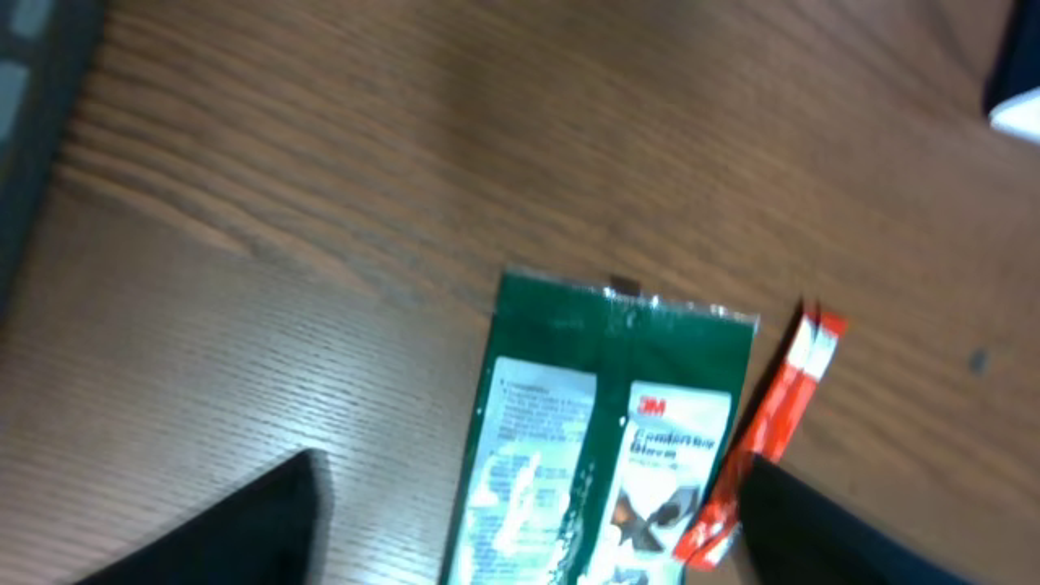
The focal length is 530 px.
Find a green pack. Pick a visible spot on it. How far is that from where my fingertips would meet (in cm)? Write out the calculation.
Where the fingertips would meet: at (518, 480), depth ≈ 9.5 cm
Green pack: at (611, 374), depth ≈ 26.1 cm
Forward = object depth − fingertip depth = 26.1 − 9.5 = 16.6 cm
Right of the fingertips ≈ 4.4 cm
Down from the fingertips ≈ 0.7 cm
Distance = √(forward² + right² + down²) = √(16.6² + 4.4² + 0.7²) = 17.2 cm
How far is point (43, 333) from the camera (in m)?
0.226
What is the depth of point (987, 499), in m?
0.325
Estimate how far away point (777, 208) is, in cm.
27.4
